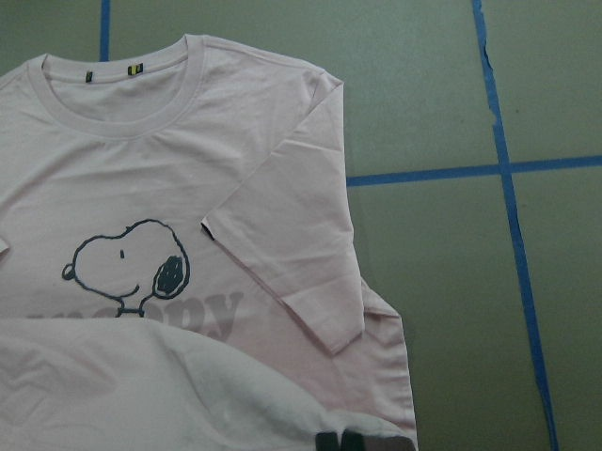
Between point (239, 31) and point (470, 325), which is further from where the shot was taken?
1) point (239, 31)
2) point (470, 325)
1) point (239, 31)

Between point (552, 86) and point (531, 381), which is further from where the shot was taken?
1) point (552, 86)
2) point (531, 381)
1) point (552, 86)

What's the camera depth reading for point (76, 215)?
1) 146 cm
2) 42 cm
3) 79 cm
2) 42 cm

What depth would a depth sensor at the camera report for point (383, 108)?
1) 12 cm
2) 44 cm
3) 23 cm
2) 44 cm

